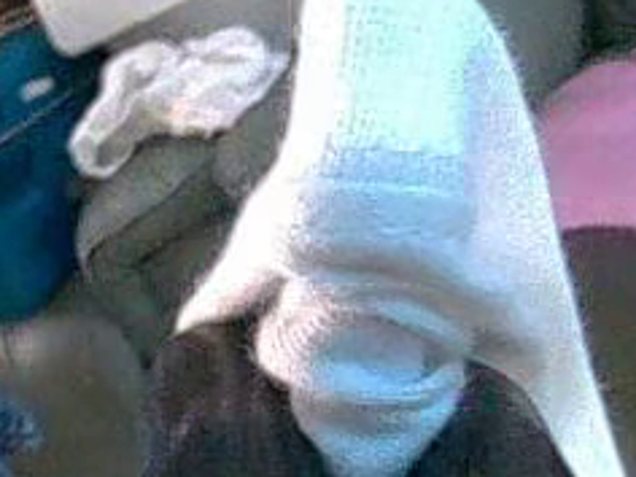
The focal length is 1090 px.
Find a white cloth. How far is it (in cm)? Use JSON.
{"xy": [184, 90], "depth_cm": 106.3}
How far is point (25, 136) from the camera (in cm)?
121.0
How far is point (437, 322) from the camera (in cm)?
7.4
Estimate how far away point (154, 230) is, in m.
1.113
